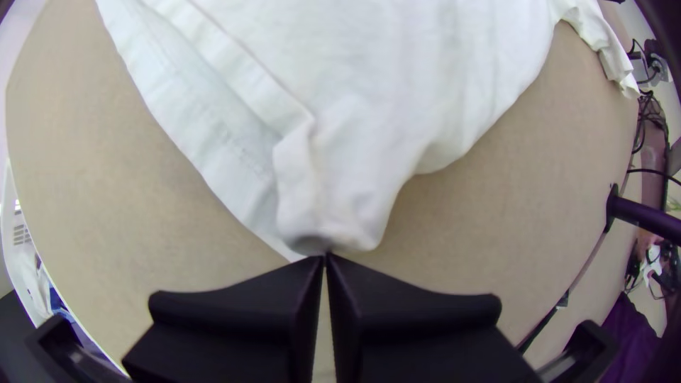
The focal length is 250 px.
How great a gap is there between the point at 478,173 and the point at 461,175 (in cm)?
1.3

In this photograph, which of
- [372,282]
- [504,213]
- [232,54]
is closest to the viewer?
[372,282]

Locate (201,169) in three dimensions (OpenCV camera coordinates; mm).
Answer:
(-66, -15, 121)

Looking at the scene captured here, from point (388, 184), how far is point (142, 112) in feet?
0.492

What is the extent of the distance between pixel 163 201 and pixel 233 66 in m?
0.088

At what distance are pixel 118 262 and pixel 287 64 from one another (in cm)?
18.1

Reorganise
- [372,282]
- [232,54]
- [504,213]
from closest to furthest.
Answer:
1. [372,282]
2. [232,54]
3. [504,213]

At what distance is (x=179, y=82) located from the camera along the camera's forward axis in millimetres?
112

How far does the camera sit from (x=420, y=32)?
0.109 meters

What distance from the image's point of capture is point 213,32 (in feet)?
0.346

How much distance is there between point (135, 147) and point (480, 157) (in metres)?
0.213

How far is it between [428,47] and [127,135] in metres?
0.190

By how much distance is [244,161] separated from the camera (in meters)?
0.120

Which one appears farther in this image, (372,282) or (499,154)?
(499,154)

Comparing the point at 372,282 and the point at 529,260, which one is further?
the point at 529,260

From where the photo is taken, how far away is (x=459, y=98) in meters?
0.117

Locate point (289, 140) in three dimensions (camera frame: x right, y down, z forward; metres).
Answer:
(-0.017, -0.027, 0.117)

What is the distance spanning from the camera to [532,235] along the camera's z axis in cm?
13.7

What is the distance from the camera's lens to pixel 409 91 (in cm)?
11.6

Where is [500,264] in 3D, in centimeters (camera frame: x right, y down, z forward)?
(13.0, 5.0, 14.0)

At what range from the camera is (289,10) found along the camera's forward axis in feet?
0.348

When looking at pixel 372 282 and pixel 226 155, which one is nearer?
pixel 372 282

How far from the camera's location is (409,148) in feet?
0.385
